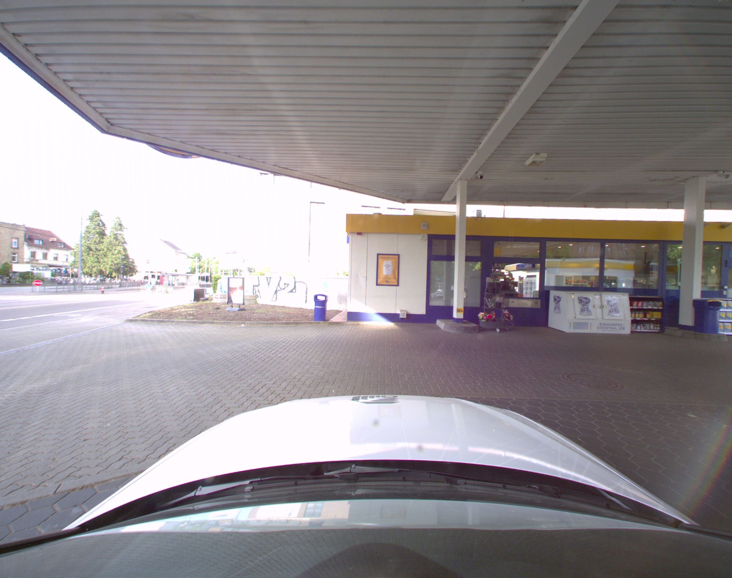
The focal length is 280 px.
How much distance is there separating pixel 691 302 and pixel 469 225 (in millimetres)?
6594

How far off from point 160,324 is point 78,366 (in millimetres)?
5405

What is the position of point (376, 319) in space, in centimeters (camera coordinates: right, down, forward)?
(35, 99, 939)

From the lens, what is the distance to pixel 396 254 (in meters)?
9.31

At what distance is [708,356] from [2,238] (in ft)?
324

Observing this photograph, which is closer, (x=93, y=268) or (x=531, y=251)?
(x=531, y=251)

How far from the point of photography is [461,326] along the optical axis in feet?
25.6

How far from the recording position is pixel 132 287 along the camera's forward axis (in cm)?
4448

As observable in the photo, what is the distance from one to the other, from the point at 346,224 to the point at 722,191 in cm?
1245

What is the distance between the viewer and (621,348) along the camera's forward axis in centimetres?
648

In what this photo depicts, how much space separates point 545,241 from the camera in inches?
358

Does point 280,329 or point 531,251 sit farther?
point 531,251

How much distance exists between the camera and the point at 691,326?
8011 mm

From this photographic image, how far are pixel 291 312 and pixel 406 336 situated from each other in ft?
22.4

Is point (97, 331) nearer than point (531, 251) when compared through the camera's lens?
Yes

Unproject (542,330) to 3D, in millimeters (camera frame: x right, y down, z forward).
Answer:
(5321, 1239, 8396)

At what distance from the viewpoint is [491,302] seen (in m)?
8.33

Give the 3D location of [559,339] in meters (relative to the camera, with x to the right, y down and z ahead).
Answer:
(5.04, 1.31, 7.25)

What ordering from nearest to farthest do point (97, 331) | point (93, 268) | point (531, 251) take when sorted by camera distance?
1. point (97, 331)
2. point (531, 251)
3. point (93, 268)

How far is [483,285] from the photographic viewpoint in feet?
30.1

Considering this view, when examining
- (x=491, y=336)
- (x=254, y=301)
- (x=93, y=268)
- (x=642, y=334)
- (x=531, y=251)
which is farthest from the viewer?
(x=93, y=268)

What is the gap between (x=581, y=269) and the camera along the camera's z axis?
533 inches

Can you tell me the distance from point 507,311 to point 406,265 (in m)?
3.35
